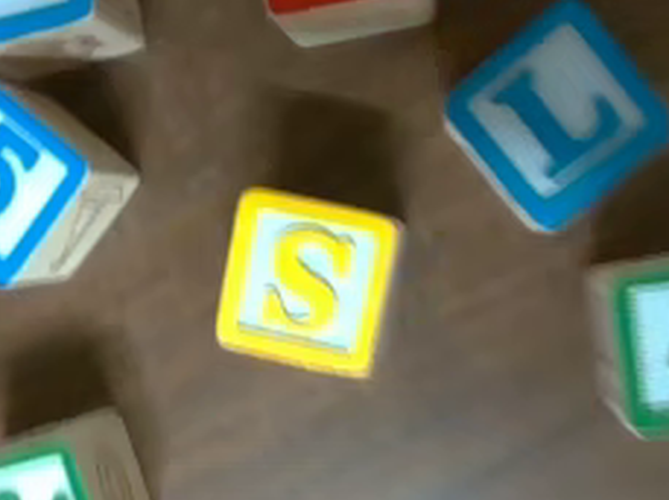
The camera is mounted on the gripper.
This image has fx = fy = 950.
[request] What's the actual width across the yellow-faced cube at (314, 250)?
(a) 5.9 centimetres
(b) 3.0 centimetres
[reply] b
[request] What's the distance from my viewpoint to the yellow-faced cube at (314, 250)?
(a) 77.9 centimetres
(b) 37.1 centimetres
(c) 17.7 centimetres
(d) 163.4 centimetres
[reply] c
